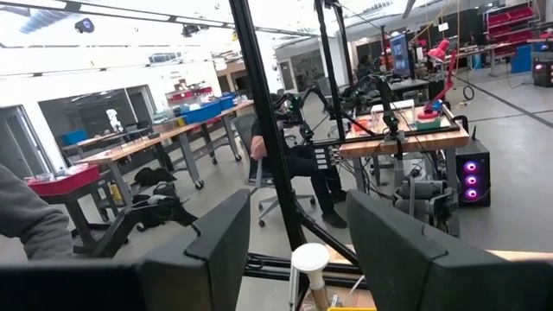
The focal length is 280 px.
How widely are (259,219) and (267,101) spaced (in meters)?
2.316

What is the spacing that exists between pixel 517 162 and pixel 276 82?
386.2 cm

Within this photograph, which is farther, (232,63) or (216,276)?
(232,63)

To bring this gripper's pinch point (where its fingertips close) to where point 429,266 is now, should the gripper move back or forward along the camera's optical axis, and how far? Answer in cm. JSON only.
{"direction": "back", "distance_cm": 5.1}

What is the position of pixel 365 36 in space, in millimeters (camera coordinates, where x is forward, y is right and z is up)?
(5327, 1712, 2228)

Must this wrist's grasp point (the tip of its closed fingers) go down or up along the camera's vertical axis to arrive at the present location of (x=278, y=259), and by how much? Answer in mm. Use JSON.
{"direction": "down", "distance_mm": 330}

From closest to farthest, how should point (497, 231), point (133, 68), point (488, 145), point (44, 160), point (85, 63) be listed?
point (497, 231)
point (488, 145)
point (44, 160)
point (85, 63)
point (133, 68)

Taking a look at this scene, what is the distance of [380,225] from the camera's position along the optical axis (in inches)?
3.06

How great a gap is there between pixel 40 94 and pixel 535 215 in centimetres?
591.4

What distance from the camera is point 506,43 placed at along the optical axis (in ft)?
18.474

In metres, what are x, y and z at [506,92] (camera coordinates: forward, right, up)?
(5.093, 4.240, 1.111)

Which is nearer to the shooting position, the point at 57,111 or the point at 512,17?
the point at 57,111

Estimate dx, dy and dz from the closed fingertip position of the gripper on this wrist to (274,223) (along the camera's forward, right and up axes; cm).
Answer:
(268.0, -2.0, -67.3)

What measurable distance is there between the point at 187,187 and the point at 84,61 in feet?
8.820

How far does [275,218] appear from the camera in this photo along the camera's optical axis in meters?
2.858

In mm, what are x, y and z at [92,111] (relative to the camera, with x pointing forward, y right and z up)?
(4602, -3026, 703)

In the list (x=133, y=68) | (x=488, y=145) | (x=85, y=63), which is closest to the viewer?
(x=488, y=145)

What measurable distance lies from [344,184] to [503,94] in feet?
14.169

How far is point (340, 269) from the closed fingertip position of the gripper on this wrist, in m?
0.787

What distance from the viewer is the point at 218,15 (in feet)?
14.434

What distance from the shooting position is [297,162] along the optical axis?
2.519 m

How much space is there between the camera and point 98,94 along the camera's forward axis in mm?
4704

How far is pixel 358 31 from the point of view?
5.364 m

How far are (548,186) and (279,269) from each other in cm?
273.3

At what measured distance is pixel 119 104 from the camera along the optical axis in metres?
4.949

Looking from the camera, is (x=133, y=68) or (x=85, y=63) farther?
(x=133, y=68)

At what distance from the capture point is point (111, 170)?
317.1cm
